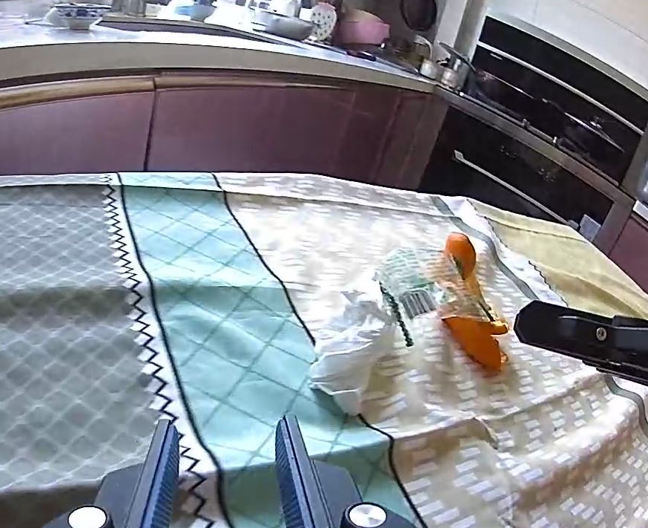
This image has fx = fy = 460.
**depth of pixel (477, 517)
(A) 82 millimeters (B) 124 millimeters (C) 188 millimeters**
C

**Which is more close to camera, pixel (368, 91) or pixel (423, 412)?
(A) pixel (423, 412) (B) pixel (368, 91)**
A

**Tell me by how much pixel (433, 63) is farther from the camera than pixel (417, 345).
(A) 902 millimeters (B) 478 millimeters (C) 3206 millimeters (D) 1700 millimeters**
D

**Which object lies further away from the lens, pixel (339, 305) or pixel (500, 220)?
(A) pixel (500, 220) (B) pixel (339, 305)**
A

